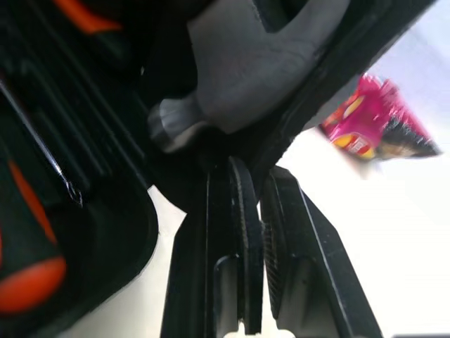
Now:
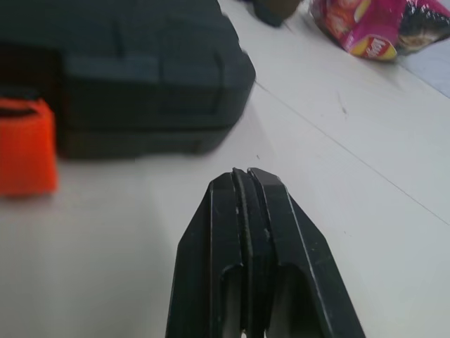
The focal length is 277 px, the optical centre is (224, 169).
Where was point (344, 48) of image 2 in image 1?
[328, 137]
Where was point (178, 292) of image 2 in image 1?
on the gripper
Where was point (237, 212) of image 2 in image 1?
on the gripper
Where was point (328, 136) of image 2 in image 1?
hidden
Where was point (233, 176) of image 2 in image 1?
on the gripper
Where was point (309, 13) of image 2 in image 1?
hidden
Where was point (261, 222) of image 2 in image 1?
on the gripper
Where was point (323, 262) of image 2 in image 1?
on the gripper
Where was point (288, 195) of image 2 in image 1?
on the gripper
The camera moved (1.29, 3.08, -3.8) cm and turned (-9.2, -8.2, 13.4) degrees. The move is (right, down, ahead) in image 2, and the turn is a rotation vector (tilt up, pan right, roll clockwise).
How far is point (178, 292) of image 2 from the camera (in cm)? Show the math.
Match in image 1: it moves with the camera, so can't triangulate
Depth ≈ 5.6 cm
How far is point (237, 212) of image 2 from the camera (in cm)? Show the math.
Match in image 1: it moves with the camera, so can't triangulate
Depth ≈ 6.6 cm
